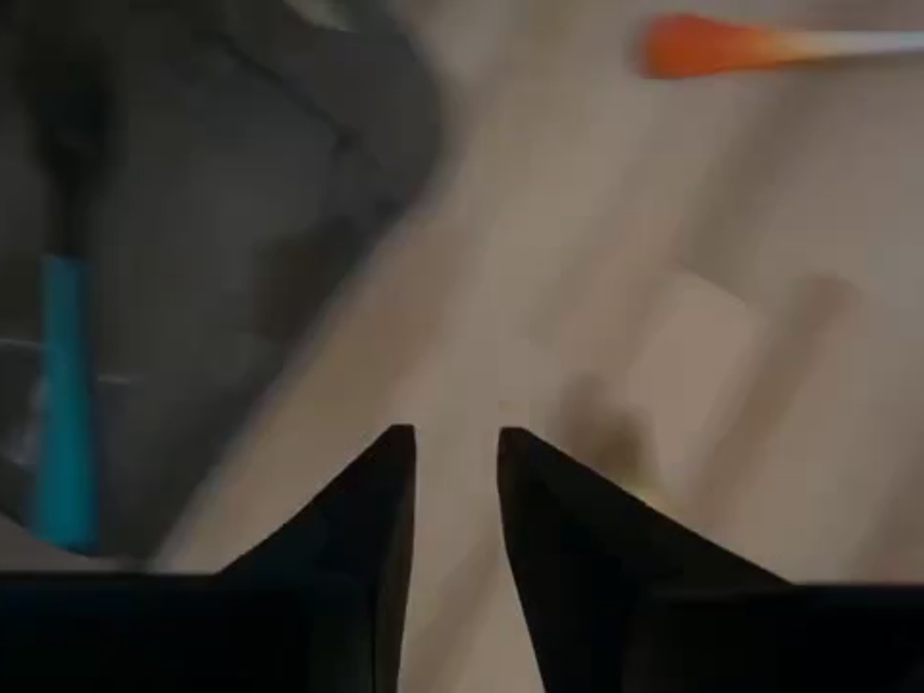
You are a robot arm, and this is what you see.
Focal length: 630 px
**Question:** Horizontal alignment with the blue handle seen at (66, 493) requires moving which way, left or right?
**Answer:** left

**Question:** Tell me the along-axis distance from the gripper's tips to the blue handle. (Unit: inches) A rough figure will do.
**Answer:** 3 inches

